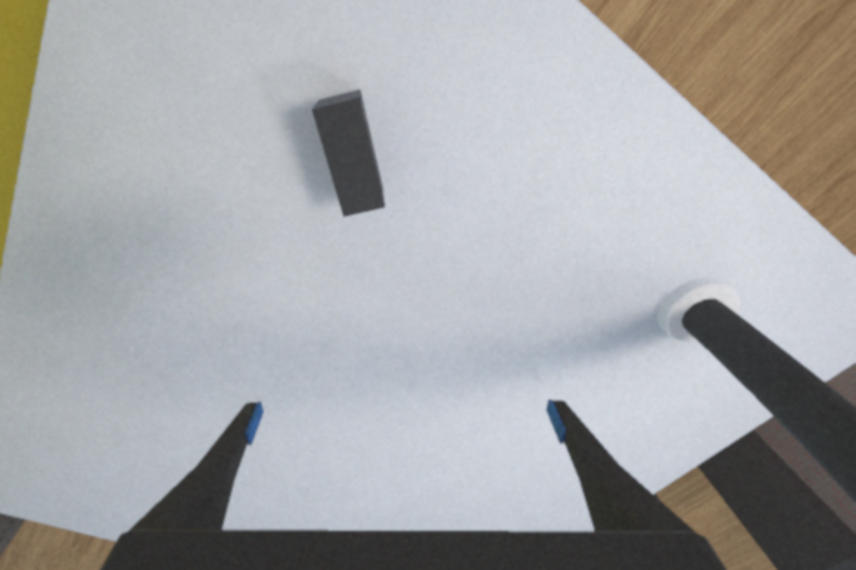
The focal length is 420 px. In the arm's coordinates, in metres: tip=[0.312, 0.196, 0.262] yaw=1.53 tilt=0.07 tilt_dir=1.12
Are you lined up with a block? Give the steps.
Block: pixel (349, 152)
Going straight down, the gripper lands at: (378, 161)
Offset right in the image ≈ -0.026 m
Offset up in the image ≈ 0.025 m
Image right, in the arm's axes = (cos(yaw), sin(yaw)) = (cos(1.53), sin(1.53)) = (0.041, 0.999)
Image up, in the arm's axes = (-sin(yaw), cos(yaw)) = (-0.999, 0.041)
Move = offset right * image right + offset up * image up = -0.026 * (0.041, 0.999) + 0.025 * (-0.999, 0.041) = (-0.026, -0.025) m
New position = tip + move = (0.312, 0.196) + (-0.026, -0.025) = (0.286, 0.171) m
Distance to move = sqrt((-0.026)^2 + (-0.025)^2) = 0.036 m
Lined up (within 0.02 m)? 0.036 >= 0.02, so no
